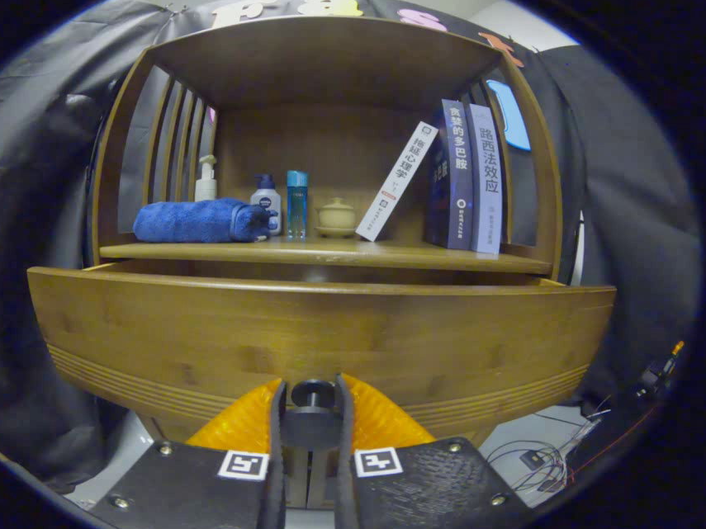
**Question:** Please tell me the depth of the rolled blue towel seen at x=198, y=220 as seen from the camera. (in centimetres) Digits only.
**Answer:** 28

**Question:** Check: the wooden worktop seen at x=323, y=254 nearer than 30 centimetres to camera? Write 1 for yes and 0 for no.
**Answer:** 1

**Question:** Distance, the rolled blue towel seen at x=198, y=220 to the wooden worktop seen at x=323, y=254 (centimetres)? Digits only.
**Answer:** 17

**Question:** camera to the spot at x=417, y=148 distance pls
(in centimetres) Digits only.
**Answer:** 39

**Question:** Which one is farther, camera-wise: the spot at x=351, y=255 or the spot at x=268, y=204?
**Answer:** spot at x=268, y=204

**Question:** If you measured straight from the spot at x=351, y=255 to the spot at x=417, y=148 with a ruler, what would you get (centimetres)? Digits only.
**Answer:** 28

**Question:** Distance of the spot at x=139, y=106 from the lens (centimetres)? Digits only.
**Answer:** 45

**Question:** depth from camera for the spot at x=197, y=185
(in centimetres) Digits only.
**Answer:** 45

